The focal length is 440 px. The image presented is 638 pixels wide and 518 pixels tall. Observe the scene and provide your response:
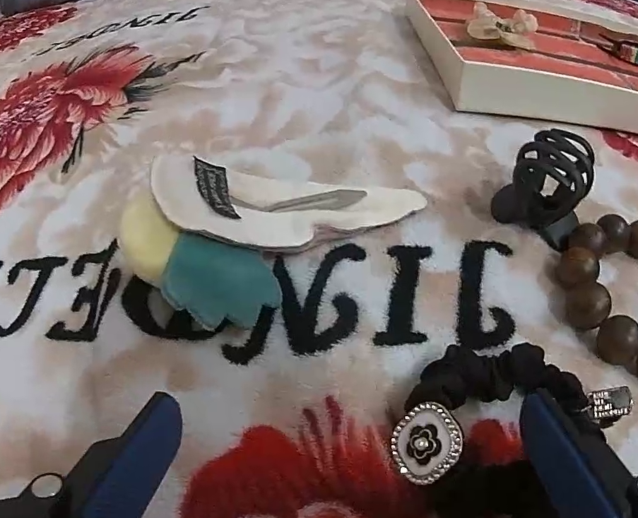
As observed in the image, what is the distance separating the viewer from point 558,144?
6.64 inches

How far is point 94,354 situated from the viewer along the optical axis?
150 millimetres

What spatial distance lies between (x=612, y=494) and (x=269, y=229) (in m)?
0.141

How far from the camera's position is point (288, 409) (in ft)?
0.445

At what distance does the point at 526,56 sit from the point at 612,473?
37.3 cm

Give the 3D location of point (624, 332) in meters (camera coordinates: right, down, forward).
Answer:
(0.114, 0.027, 0.133)

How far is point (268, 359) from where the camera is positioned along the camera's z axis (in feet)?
0.491

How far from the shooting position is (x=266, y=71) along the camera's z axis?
30.8 centimetres

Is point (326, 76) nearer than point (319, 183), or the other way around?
point (319, 183)

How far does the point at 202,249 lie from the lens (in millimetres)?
146

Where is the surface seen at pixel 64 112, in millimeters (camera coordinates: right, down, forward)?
(-202, -116, 290)

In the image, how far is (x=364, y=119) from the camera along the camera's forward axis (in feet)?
0.815

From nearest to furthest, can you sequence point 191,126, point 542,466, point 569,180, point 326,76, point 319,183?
1. point 542,466
2. point 569,180
3. point 319,183
4. point 191,126
5. point 326,76

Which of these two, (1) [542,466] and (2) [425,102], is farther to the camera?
(2) [425,102]

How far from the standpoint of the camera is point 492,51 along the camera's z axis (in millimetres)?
332

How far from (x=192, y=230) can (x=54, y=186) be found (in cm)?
15.2

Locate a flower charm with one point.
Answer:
(426,443)

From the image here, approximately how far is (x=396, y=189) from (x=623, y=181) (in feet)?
0.495
